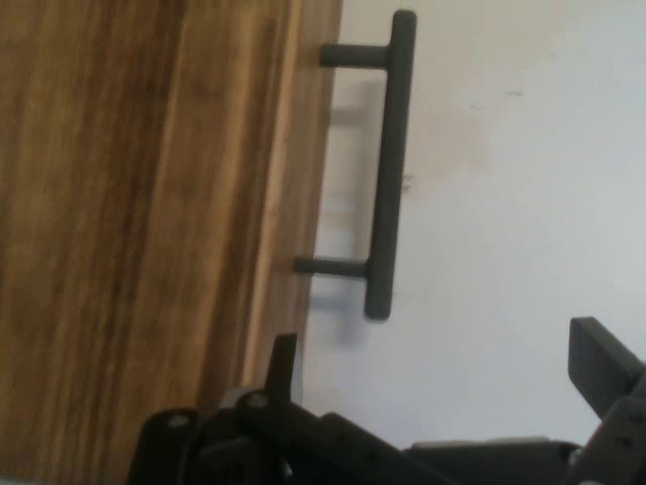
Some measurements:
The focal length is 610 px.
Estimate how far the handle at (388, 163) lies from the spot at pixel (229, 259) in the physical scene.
119 millimeters

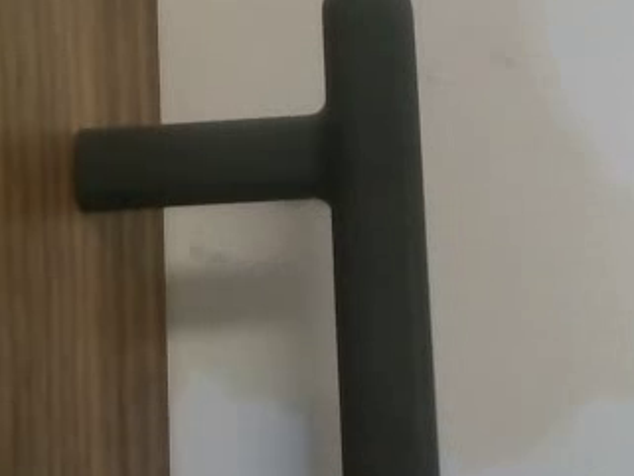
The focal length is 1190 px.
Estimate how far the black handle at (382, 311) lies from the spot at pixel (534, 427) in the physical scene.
83 millimeters

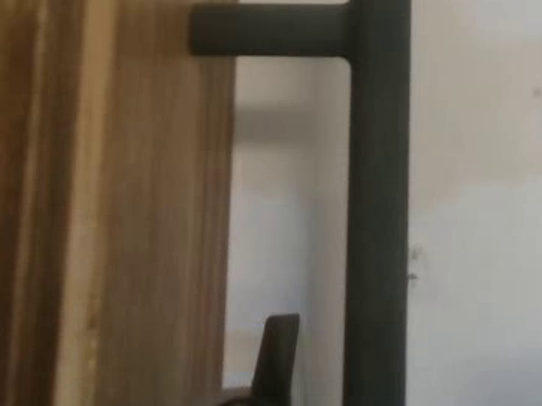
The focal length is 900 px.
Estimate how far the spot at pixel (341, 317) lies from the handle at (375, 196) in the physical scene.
69 millimeters

